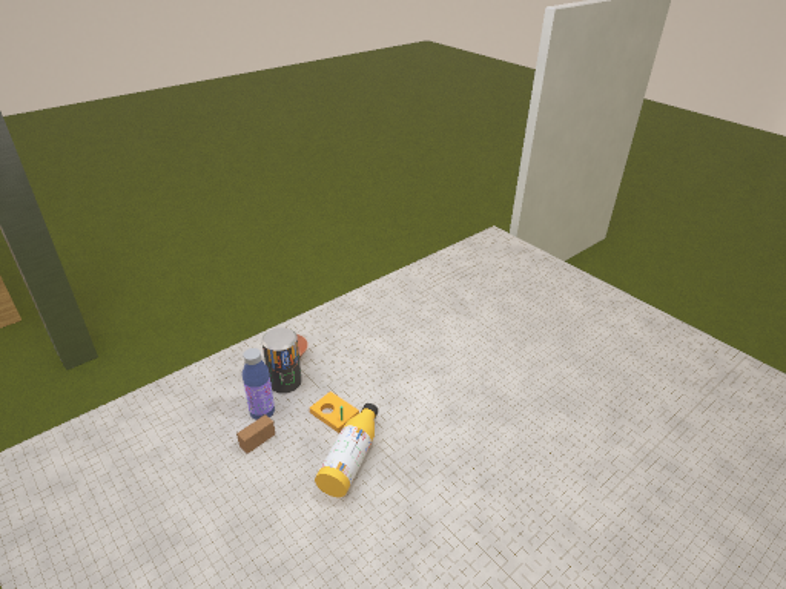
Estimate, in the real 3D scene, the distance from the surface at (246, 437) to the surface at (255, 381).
about 3.9 in

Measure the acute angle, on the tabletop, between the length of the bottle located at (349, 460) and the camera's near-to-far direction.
about 19 deg

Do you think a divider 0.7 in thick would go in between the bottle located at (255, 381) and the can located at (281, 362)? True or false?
true

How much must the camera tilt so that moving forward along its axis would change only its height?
about 54 deg

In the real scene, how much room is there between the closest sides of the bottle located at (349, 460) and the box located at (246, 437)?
about 4.7 in

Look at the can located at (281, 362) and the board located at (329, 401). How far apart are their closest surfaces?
about 2.4 in

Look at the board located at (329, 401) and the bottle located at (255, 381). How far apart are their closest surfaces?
about 2.7 in

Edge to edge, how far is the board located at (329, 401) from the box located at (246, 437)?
about 3.0 in

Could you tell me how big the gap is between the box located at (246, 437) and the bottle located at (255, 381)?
about 0.8 in

